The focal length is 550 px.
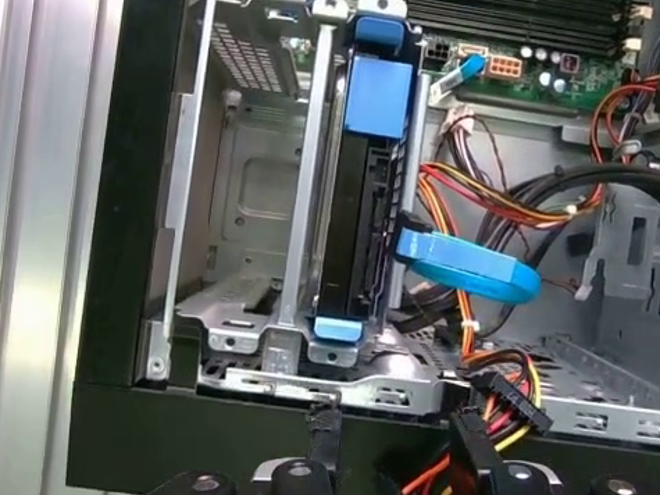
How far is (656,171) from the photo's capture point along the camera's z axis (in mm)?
263

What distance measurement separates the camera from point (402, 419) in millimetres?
189

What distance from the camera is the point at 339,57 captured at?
0.204 m

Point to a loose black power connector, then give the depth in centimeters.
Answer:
[509,394], 17.3 centimeters

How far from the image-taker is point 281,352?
204 millimetres

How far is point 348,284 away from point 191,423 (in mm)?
71

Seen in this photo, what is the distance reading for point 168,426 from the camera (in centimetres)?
18.4

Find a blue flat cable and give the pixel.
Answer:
[464, 270]

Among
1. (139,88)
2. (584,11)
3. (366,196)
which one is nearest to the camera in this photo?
(139,88)

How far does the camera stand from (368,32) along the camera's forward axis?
0.188 meters

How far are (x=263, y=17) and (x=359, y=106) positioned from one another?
5.3 centimetres

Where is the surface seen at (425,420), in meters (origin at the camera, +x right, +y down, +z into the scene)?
(0.033, 0.059, 0.188)

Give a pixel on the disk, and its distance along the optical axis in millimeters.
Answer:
[355,205], 200 millimeters

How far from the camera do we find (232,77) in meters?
0.309

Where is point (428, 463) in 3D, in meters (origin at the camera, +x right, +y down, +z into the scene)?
(0.033, 0.072, 0.184)

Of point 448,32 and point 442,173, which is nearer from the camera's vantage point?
point 442,173

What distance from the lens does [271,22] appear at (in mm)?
212

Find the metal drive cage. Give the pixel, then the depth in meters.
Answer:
(243, 170), 0.354 meters

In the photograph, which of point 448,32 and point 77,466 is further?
point 448,32

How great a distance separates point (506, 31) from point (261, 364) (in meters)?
0.255

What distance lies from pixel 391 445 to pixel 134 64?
0.493ft
